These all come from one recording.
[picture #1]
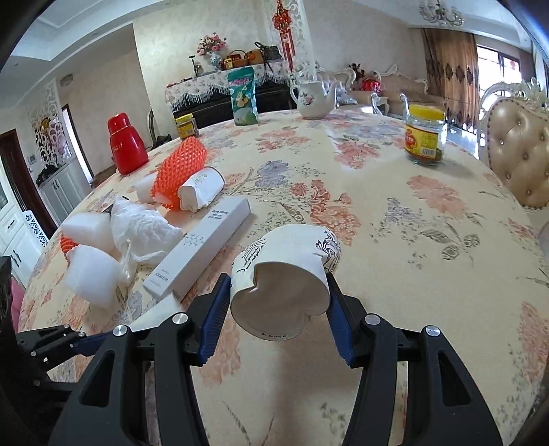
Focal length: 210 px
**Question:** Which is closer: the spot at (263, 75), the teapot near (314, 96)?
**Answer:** the teapot near (314, 96)

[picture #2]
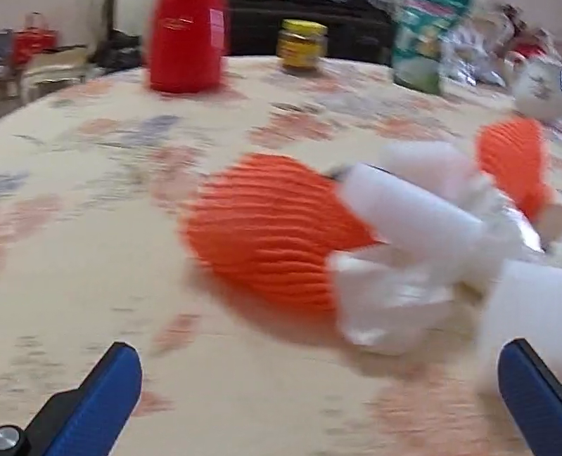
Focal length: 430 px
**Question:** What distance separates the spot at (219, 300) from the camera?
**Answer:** 263 millimeters

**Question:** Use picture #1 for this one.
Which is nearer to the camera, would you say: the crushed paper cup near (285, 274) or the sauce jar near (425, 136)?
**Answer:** the crushed paper cup

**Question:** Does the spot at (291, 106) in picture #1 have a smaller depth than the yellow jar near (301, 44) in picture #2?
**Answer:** no

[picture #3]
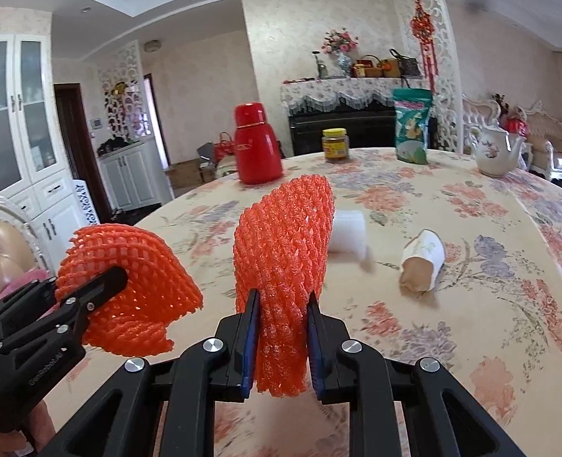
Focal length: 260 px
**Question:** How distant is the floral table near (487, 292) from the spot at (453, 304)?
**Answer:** 58 millimeters

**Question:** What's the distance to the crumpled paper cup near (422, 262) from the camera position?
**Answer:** 243 millimeters

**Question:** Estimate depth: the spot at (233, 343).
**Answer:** 79 millimeters

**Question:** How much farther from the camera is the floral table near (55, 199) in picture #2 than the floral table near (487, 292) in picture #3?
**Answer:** 123 millimeters

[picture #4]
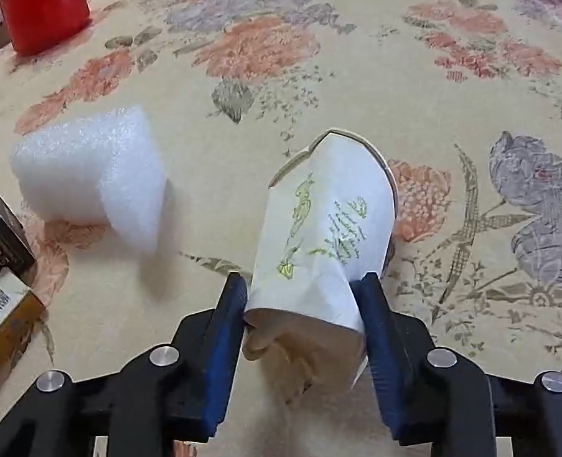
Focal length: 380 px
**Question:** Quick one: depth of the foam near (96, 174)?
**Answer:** 171 millimeters

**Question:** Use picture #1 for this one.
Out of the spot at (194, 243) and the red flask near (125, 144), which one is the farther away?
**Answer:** the red flask near (125, 144)

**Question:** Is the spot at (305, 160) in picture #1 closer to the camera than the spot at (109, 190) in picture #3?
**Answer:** yes

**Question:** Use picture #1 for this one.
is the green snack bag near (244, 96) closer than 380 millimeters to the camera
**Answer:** no

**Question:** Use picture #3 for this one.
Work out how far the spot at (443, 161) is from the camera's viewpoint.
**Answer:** 715 millimeters

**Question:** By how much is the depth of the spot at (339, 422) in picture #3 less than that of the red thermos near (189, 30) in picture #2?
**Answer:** 473 millimeters

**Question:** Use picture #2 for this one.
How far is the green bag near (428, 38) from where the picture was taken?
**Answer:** 804 millimeters

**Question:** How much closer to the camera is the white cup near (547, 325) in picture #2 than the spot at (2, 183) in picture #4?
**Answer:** 65 millimeters

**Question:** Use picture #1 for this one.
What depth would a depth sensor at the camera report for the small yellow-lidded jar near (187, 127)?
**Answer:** 761 millimeters

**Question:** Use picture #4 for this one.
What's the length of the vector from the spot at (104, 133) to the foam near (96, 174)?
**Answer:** 20 millimeters

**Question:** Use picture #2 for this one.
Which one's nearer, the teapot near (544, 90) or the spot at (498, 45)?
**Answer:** the teapot near (544, 90)

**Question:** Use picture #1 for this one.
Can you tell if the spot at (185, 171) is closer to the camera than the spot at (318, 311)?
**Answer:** no

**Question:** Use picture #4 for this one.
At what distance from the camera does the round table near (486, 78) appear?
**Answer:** 252 millimeters

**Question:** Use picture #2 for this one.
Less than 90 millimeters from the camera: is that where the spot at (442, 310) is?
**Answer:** no

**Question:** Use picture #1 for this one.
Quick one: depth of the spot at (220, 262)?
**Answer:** 220 millimeters

